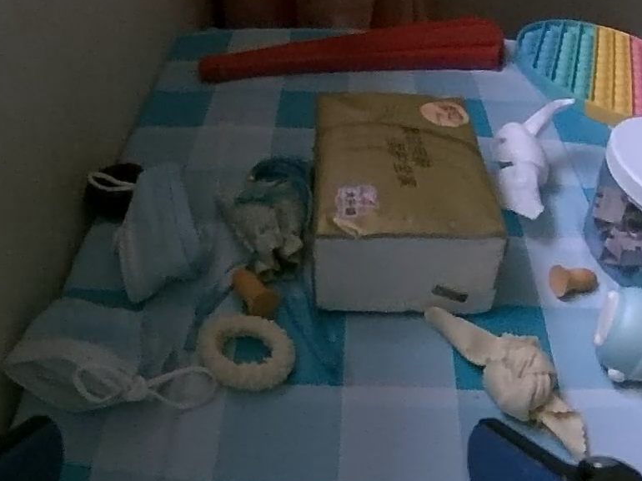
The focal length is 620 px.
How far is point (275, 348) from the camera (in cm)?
29.6
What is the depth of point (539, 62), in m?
0.498
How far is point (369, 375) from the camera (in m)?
0.295
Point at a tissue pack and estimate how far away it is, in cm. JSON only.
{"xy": [403, 196], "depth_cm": 29.4}
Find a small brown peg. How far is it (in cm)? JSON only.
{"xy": [255, 289], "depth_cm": 32.0}
